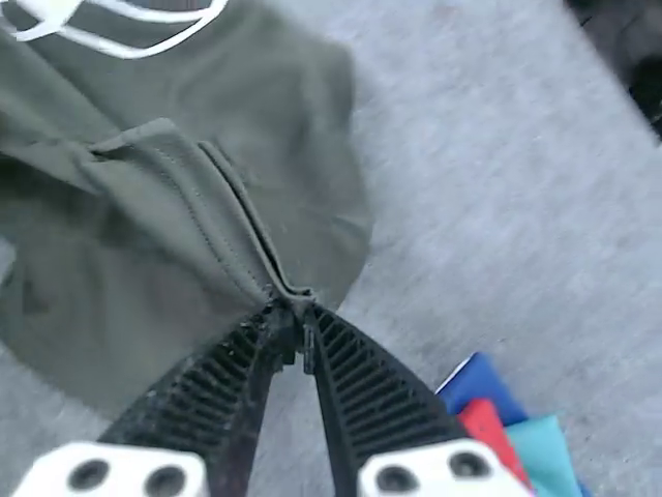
the point at 87,433 depth from viewpoint (mm)	241
camera depth of the point at 423,78 (mm)	288
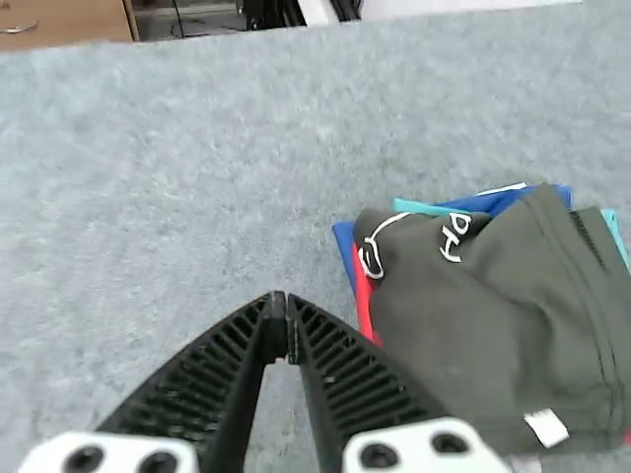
the point at 122,334 depth from viewpoint (mm)	321
camera depth of the point at 608,37 (mm)	462
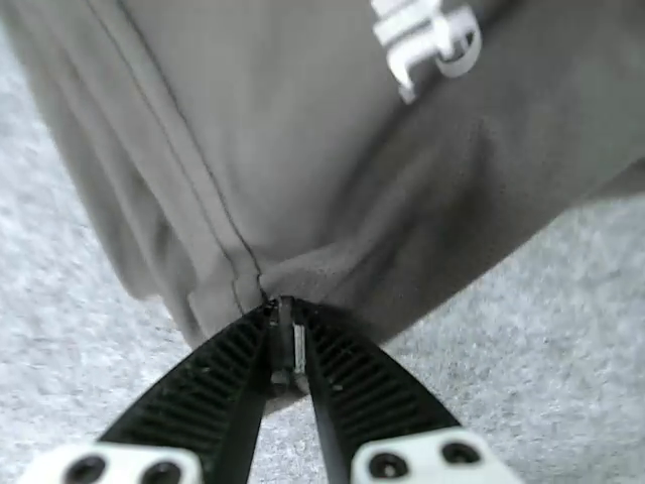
the olive shirt at pixel 302,152 depth from viewpoint (mm)	129
camera depth of the point at 318,267 (mm)	143
